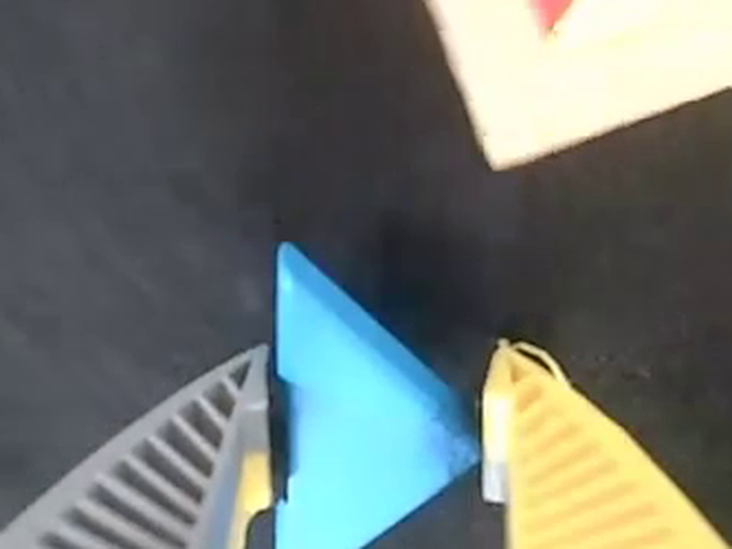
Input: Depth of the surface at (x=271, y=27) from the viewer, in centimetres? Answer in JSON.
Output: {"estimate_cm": 11.4}
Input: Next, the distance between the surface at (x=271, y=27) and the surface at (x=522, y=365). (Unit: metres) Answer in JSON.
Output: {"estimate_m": 0.053}
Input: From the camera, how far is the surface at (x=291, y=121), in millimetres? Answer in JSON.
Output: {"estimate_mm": 120}
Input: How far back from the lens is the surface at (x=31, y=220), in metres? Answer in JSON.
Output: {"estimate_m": 0.127}
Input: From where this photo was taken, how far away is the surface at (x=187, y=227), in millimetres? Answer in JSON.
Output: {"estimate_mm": 127}
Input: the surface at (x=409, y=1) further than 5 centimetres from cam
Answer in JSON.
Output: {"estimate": true}
